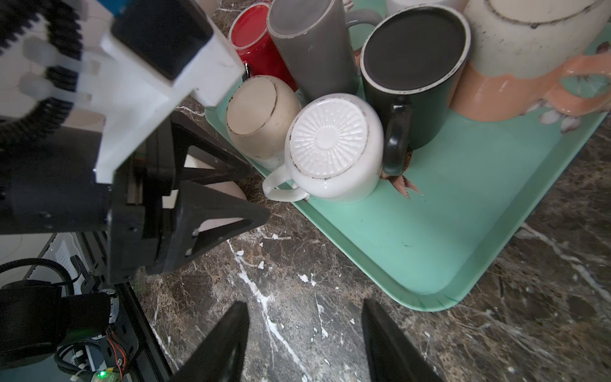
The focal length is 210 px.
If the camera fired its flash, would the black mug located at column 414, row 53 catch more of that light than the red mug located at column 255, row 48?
yes

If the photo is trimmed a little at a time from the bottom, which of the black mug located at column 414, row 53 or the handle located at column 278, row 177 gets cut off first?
the handle

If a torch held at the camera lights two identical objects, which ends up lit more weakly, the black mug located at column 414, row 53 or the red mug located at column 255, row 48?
the red mug

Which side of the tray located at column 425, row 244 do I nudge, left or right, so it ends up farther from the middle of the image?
left

